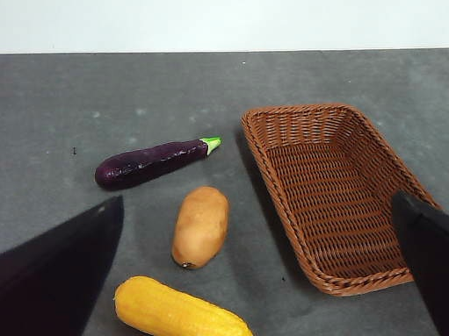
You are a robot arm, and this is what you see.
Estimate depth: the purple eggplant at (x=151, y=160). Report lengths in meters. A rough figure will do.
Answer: about 0.51 m
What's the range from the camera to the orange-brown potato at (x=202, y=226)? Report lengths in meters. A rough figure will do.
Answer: about 0.41 m
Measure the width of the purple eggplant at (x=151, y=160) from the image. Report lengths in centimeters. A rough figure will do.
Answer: about 4 cm
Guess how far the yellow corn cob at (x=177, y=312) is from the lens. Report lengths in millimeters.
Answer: about 352 mm
